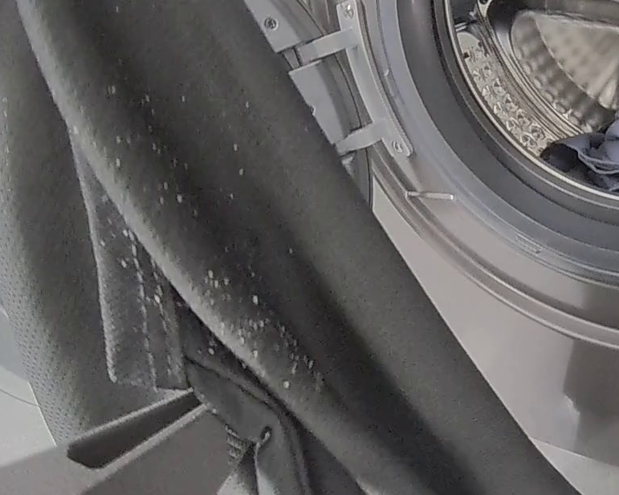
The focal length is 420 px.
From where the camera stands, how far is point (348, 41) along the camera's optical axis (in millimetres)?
295

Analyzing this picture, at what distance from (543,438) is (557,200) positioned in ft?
1.043

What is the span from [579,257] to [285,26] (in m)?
0.267

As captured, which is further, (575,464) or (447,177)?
(575,464)

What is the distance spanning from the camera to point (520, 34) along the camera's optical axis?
0.460 meters

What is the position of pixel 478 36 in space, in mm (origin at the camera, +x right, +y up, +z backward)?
(220, 290, -492)

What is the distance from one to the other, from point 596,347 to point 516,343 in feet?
0.284

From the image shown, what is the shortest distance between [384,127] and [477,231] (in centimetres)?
11.5

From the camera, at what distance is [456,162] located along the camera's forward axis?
29.4 centimetres

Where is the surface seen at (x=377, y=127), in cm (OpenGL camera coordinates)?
(5.2, 9.5, -32.3)

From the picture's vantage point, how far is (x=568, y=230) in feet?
0.857

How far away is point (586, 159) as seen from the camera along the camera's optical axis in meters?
0.333

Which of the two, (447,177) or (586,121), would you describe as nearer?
(447,177)

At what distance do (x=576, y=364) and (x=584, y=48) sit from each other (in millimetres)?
383

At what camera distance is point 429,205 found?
35.1cm

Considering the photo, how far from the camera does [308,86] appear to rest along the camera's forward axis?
29.3 centimetres

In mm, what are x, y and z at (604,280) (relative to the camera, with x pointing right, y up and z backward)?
(199, -31, -243)

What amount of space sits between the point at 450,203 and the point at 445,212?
0.041 ft

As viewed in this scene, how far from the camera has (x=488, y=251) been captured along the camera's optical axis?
1.066 ft

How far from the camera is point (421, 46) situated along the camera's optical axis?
0.273 meters
